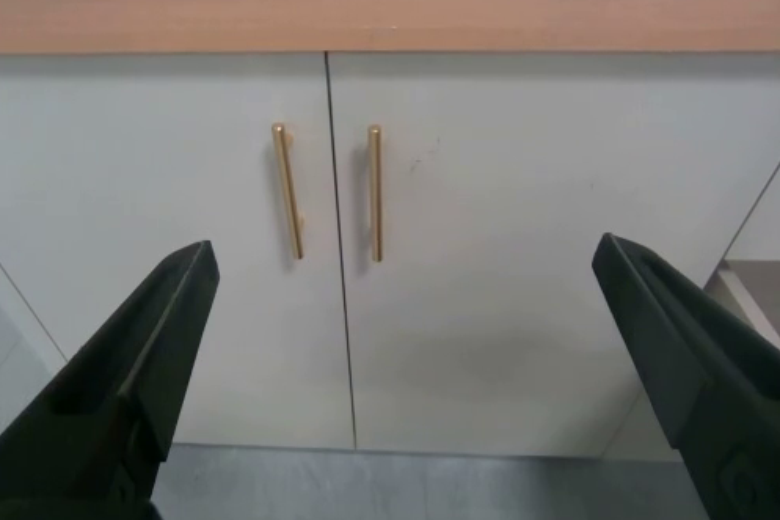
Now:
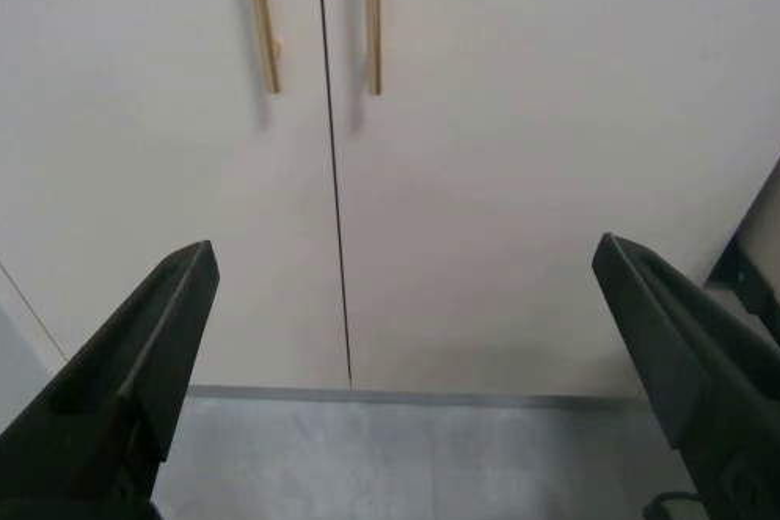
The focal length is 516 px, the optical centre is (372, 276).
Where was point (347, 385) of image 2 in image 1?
[352, 443]
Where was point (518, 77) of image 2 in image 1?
[491, 240]
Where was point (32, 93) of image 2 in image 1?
[104, 246]
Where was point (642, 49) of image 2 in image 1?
[588, 222]
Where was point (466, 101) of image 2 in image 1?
[450, 254]
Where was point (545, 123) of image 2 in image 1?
[514, 268]
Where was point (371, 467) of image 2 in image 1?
[372, 512]
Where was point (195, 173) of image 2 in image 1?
[231, 299]
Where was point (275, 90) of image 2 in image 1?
[299, 255]
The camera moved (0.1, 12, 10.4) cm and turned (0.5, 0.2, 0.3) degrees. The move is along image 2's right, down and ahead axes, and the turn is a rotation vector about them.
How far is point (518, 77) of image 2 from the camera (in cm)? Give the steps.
In image 1: (491, 240)
Lens distortion: small
Corrected for the turn = (491, 240) rotated by (-0.5, -0.2, -0.3) degrees = (489, 244)
Disparity in y = 244 − 77 = 167 px
Pixels from centre = 244 − 276 = -32 px
Depth = (focal length × move down − pixels from centre × move ahead) / disparity = (516 × 12 − (-32) × 10.4) / 167 = (6192 − (-332.8)) / 167 = 6524.8 / 167 = 39.1 cm
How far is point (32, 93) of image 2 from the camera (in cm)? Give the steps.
In image 1: (104, 246)
Lens distortion: small
Corrected for the turn = (104, 246) rotated by (-0.5, -0.2, -0.3) degrees = (102, 252)
Disparity in y = 252 − 93 = 159 px
Pixels from centre = 252 − 276 = -24 px
Depth = (focal length × move down − pixels from centre × move ahead) / disparity = (516 × 12 − (-24) × 10.4) / 159 = (6192 − (-249.6)) / 159 = 6441.6 / 159 = 40.5 cm
